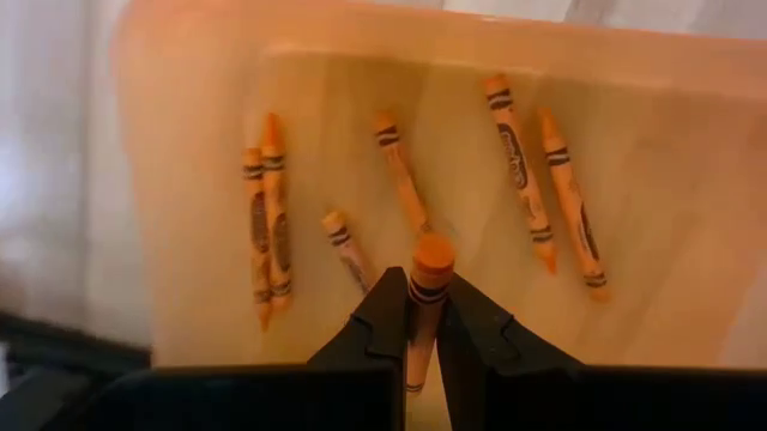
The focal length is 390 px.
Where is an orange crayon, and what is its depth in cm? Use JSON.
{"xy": [496, 84], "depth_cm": 15.4}
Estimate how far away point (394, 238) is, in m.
0.181
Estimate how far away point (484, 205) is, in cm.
17.4
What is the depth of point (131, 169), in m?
0.178
